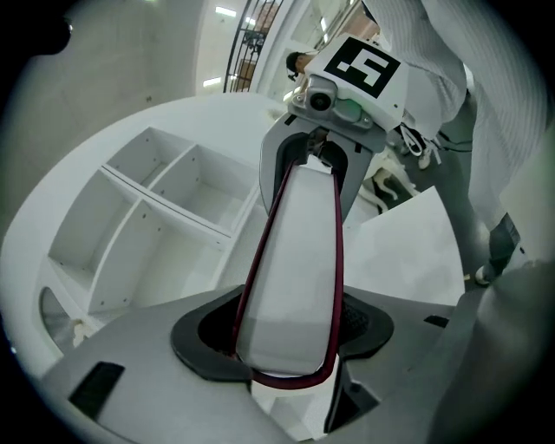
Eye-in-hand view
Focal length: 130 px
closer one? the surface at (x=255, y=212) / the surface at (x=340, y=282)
The surface at (x=340, y=282)

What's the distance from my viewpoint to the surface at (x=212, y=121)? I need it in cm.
About 85.2 centimeters

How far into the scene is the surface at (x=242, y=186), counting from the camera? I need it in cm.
About 57.1 centimeters

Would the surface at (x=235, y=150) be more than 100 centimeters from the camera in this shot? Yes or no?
No

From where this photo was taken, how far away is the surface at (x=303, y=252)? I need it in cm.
About 9.2 centimeters

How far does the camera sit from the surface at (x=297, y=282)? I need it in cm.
About 7.9 centimeters

